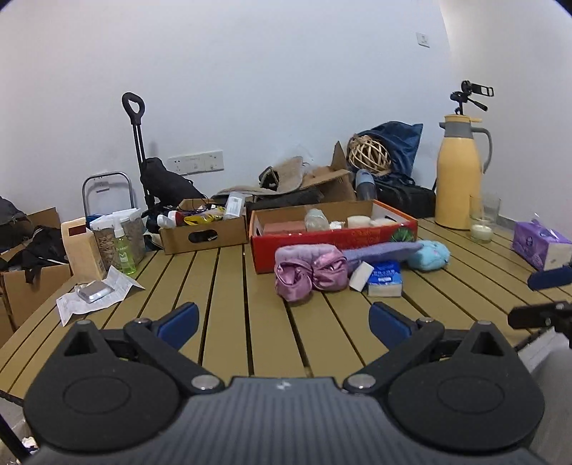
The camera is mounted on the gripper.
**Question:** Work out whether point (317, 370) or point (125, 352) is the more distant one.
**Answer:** Point (317, 370)

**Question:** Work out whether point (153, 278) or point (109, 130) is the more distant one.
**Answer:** Point (109, 130)

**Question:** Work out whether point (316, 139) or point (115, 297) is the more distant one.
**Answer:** Point (316, 139)

